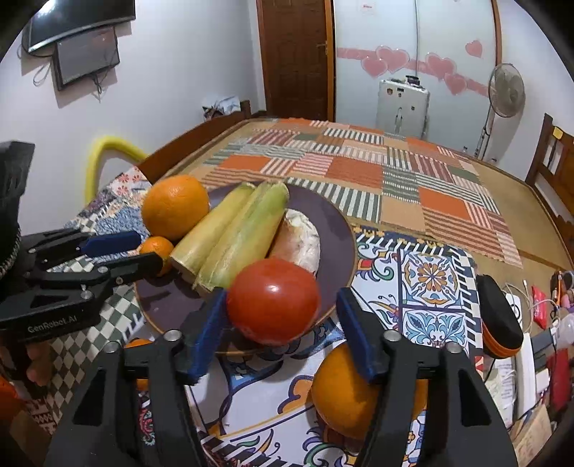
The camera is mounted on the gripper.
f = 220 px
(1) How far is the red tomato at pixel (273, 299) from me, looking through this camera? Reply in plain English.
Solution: The camera sees the red tomato at pixel (273, 299) at a depth of 9.7 centimeters.
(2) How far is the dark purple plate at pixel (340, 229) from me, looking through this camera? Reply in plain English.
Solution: The camera sees the dark purple plate at pixel (340, 229) at a depth of 18.6 centimeters.
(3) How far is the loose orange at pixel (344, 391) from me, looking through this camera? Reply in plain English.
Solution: The camera sees the loose orange at pixel (344, 391) at a depth of 7.6 centimeters.
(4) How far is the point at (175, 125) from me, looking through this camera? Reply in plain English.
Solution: The camera sees the point at (175, 125) at a depth of 139.8 centimeters.
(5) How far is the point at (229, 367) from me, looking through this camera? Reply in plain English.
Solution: The camera sees the point at (229, 367) at a depth of 13.0 centimeters.
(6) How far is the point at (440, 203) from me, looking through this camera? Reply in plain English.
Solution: The camera sees the point at (440, 203) at a depth of 53.9 centimeters.
